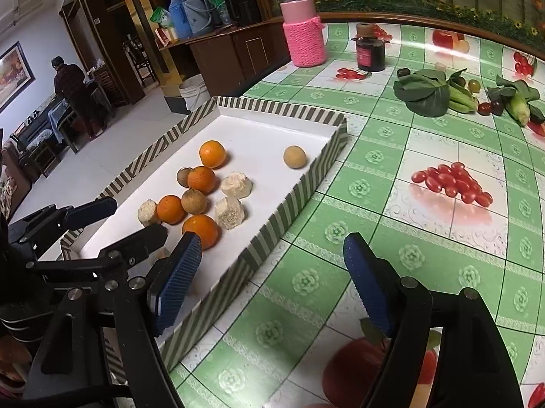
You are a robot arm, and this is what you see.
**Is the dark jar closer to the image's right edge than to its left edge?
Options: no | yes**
yes

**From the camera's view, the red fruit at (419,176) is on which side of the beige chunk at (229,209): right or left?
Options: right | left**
right

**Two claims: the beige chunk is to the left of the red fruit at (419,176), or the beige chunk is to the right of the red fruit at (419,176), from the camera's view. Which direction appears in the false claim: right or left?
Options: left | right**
right

